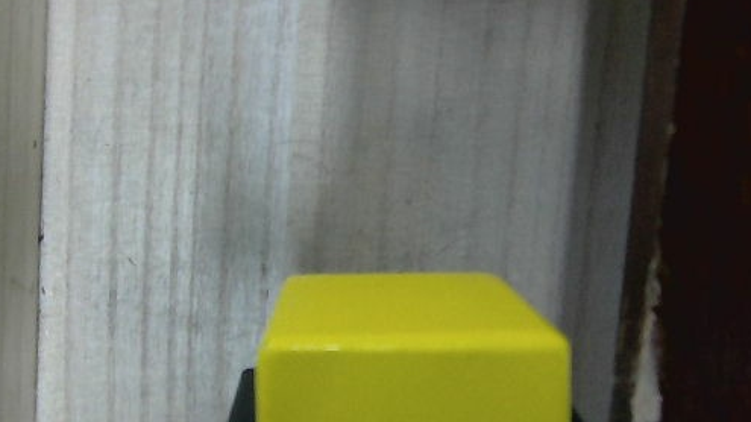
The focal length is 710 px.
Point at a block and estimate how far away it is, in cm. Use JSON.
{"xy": [411, 392], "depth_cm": 11.5}
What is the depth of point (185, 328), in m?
0.219
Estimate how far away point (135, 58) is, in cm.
21.1
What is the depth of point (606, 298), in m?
0.218
